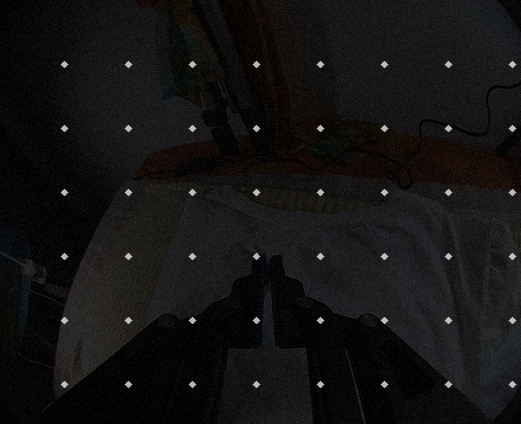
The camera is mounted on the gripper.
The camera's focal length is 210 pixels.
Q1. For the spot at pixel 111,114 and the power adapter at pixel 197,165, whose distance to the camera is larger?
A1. The spot at pixel 111,114.

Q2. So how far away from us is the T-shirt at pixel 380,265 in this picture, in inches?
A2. 5.3 in.

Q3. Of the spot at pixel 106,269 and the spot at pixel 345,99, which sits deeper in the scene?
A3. The spot at pixel 106,269.

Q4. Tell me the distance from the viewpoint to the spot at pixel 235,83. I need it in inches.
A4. 6.8 in.

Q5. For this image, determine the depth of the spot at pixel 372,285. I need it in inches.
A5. 5.1 in.

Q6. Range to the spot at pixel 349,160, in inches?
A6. 8.2 in.

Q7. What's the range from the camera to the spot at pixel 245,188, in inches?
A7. 8.8 in.

